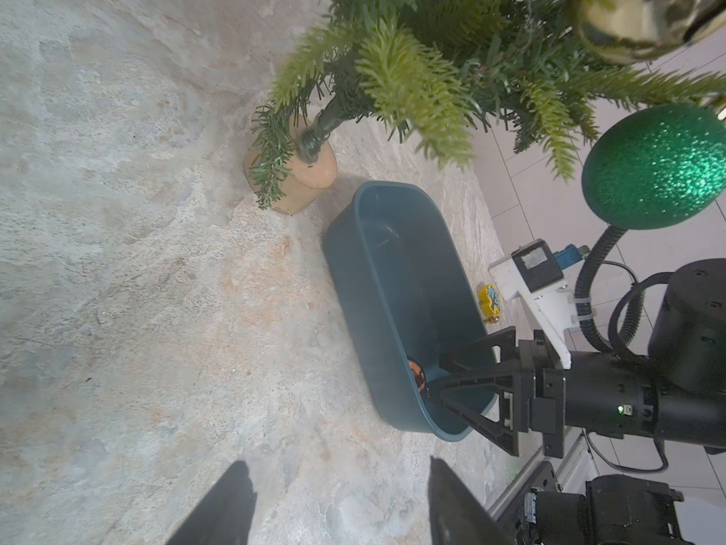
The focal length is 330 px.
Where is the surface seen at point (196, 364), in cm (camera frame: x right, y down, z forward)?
(-11.7, 6.1, 22.2)

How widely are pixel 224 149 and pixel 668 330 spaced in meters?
0.366

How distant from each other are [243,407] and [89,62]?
268mm

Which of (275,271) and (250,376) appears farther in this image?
(275,271)

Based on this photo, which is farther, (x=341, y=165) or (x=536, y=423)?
(x=341, y=165)

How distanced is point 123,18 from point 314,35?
250 millimetres

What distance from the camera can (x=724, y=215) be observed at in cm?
54.9

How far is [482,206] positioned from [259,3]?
50.4cm

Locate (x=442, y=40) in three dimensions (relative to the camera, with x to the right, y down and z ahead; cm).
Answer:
(4.0, -11.2, 17.6)

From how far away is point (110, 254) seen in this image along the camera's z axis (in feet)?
0.678

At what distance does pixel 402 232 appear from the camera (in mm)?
440

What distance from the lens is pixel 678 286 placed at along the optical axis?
0.732 feet

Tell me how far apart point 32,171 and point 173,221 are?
0.082m

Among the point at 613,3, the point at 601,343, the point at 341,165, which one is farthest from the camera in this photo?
the point at 341,165

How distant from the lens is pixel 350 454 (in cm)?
28.6

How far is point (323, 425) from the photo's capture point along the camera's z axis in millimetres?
275

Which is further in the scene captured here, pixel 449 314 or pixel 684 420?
pixel 449 314

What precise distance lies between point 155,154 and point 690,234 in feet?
2.516

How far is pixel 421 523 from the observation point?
1.036 feet

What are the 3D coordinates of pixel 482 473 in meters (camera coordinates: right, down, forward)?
(0.146, 0.232, 0.407)

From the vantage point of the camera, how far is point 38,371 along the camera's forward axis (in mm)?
165

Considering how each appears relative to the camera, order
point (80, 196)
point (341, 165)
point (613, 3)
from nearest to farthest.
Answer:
1. point (613, 3)
2. point (80, 196)
3. point (341, 165)

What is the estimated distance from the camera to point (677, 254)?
1.915 ft
